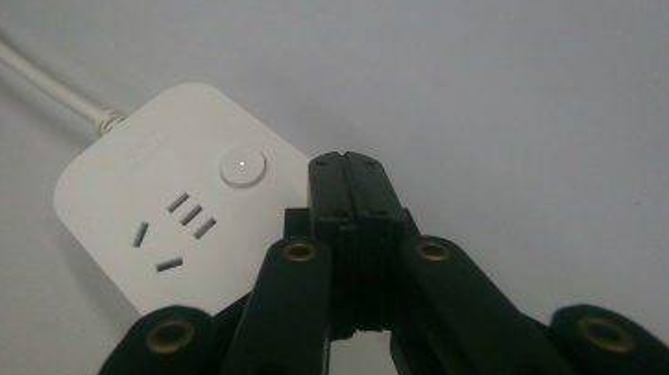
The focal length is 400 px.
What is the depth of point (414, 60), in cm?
19.3
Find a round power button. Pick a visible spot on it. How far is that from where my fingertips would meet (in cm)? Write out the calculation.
Where the fingertips would meet: pixel (330, 183), depth: about 11.2 cm
Round power button: pixel (241, 167), depth: about 13.0 cm
Ahead = object depth - fingertip depth = 13.0 - 11.2 = 1.8 cm
Right of the fingertips: about -2.7 cm
Down from the fingertips: about -0.4 cm
Straight-line distance = sqrt(ahead^2 + right^2 + down^2) = sqrt(1.8^2 + (-2.7)^2 + (-0.4)^2) = 3.3 cm
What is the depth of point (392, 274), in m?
0.074
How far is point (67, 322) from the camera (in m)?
0.138
